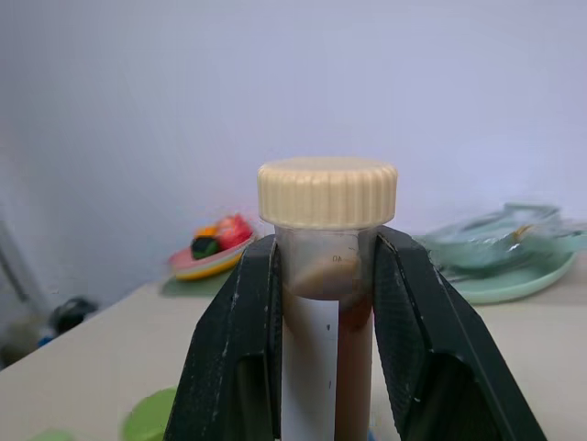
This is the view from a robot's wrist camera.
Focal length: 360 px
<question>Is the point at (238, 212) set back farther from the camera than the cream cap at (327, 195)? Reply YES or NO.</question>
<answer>YES.</answer>
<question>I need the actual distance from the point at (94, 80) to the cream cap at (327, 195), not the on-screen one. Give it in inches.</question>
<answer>37.6 in.</answer>
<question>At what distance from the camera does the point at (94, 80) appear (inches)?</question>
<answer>33.3 in.</answer>
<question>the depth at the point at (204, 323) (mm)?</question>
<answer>66 mm.</answer>
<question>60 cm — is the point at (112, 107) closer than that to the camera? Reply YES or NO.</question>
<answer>NO.</answer>
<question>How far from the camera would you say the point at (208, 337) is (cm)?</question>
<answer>6.3 cm.</answer>
